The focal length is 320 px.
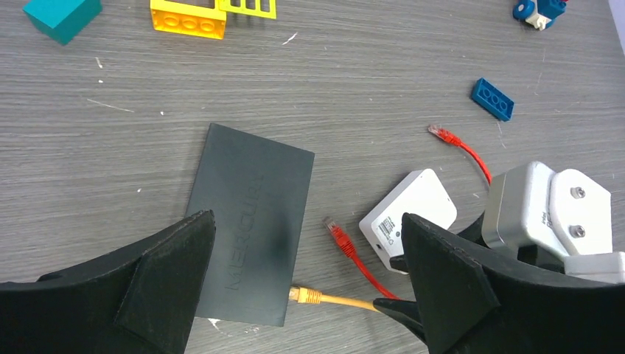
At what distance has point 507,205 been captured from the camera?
0.14 metres

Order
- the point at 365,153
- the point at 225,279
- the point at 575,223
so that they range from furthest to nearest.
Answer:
the point at 365,153 > the point at 225,279 > the point at 575,223

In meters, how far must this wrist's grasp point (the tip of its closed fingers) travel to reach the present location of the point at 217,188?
0.14

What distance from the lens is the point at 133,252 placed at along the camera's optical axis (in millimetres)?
91

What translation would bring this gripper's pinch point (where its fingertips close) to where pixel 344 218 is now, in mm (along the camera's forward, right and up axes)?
(182, 36, -23)

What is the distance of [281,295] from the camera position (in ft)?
0.89

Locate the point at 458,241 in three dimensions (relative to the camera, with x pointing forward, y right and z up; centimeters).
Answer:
(10.1, 4.6, -2.0)

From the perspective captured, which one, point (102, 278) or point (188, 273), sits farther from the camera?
point (188, 273)

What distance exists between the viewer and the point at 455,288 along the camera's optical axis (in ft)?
0.30

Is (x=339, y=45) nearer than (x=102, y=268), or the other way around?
(x=102, y=268)

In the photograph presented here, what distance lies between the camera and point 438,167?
0.39 metres

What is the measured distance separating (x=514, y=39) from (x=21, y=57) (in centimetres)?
60.9

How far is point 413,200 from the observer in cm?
33.0

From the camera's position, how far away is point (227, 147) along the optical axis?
27.7cm

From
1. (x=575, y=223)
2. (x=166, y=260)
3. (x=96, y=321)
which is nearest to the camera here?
(x=96, y=321)

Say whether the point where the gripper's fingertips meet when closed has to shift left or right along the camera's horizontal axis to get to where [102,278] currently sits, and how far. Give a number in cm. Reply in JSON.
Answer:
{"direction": "left", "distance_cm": 4.4}

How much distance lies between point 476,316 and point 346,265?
0.25 m

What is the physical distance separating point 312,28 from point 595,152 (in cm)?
50.2

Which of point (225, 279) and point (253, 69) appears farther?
point (253, 69)

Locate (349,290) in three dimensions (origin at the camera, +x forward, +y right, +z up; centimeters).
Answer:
(31.8, 3.8, -11.2)

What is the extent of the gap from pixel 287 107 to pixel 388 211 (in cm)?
14.8

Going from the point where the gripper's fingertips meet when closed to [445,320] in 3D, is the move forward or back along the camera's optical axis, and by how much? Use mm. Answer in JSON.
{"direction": "back", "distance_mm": 50}

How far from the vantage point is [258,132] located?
0.32m

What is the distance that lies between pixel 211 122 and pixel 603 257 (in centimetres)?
28.7

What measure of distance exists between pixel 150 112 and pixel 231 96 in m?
0.07

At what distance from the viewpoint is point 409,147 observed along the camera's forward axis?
378 millimetres

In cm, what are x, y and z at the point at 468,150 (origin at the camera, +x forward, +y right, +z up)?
(39.5, 19.4, 3.6)
